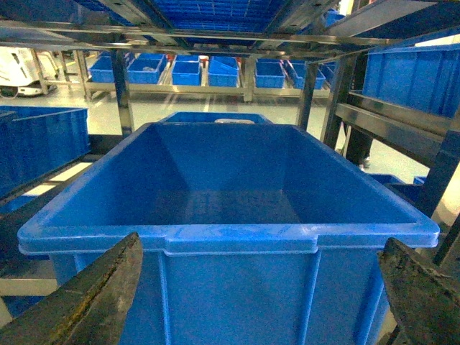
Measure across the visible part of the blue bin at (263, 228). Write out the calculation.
Actual size ~ 35.2 cm
Edges: (19, 228), (438, 228)
Apparent size = 438 - 19 = 419 px
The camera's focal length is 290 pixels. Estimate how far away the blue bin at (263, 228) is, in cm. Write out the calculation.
Depth = focal length * actual size / apparent size = 290 * 35.2 / 419 = 24.4 cm
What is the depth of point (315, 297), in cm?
26.4
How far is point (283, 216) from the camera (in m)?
0.617
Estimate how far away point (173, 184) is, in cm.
70.4
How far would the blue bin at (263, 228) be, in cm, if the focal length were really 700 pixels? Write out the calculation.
Depth = focal length * actual size / apparent size = 700 * 35.2 / 419 = 58.8 cm
